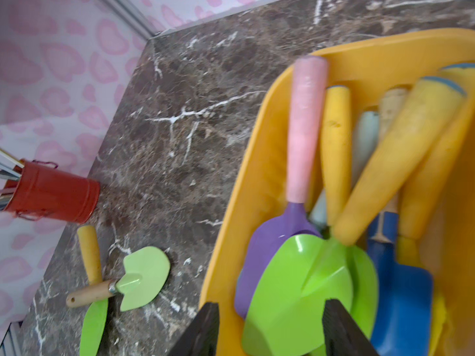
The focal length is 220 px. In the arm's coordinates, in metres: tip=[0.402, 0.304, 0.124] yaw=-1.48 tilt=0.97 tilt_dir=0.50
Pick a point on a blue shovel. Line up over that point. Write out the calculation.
Blue shovel: at (400, 292)
Where the gripper would land: (321, 305)
Gap right in the image ≈ 0.050 m
Gap up in the image ≈ 0.009 m
Image right, in the arm's axes = (cos(yaw), sin(yaw)) = (cos(-1.48), sin(-1.48)) = (0.091, -0.996)
Image up, in the arm's axes = (-sin(yaw), cos(yaw)) = (0.996, 0.091)
Move = gap right × image right + gap up × image up = 0.050 × (0.091, -0.996) + 0.009 × (0.996, 0.091) = (0.014, -0.049) m
Goal = tip + move = (0.402, 0.304) + (0.014, -0.049) = (0.416, 0.255) m
Distance to move = √(0.014² + (-0.049)²) = 0.051 m
Lined up to begin with (within 0.02 m)? 0.051 ≥ 0.02, so no
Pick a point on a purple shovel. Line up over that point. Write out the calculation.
Purple shovel: at (271, 238)
Where the gripper would land: (321, 305)
Gap right in the image ≈ -0.041 m
Gap up in the image ≈ 0.048 m
Image right, in the arm's axes = (cos(yaw), sin(yaw)) = (cos(-1.48), sin(-1.48)) = (0.091, -0.996)
Image up, in the arm's axes = (-sin(yaw), cos(yaw)) = (0.996, 0.091)
Move = gap right × image right + gap up × image up = -0.041 × (0.091, -0.996) + 0.048 × (0.996, 0.091) = (0.044, 0.045) m
Goal = tip + move = (0.402, 0.304) + (0.044, 0.045) = (0.446, 0.349) m
Distance to move = √(0.044² + 0.045²) = 0.063 m
Lined up to begin with (within 0.02 m)? 0.063 ≥ 0.02, so no
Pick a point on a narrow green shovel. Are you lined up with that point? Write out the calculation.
Narrow green shovel: at (93, 326)
Where the gripper would land: (321, 305)
Gap right in the image ≈ -0.360 m
Gap up in the image ≈ -0.042 m
Image right, in the arm's axes = (cos(yaw), sin(yaw)) = (cos(-1.48), sin(-1.48)) = (0.091, -0.996)
Image up, in the arm's axes = (-sin(yaw), cos(yaw)) = (0.996, 0.091)
Move = gap right × image right + gap up × image up = -0.360 × (0.091, -0.996) + (-0.042) × (0.996, 0.091) = (-0.075, 0.355) m
Goal = tip + move = (0.402, 0.304) + (-0.075, 0.355) = (0.327, 0.659) m
Distance to move = √((-0.075)² + 0.355²) = 0.363 m
Lined up (within 0.02 m)? 0.363 ≥ 0.02, so no
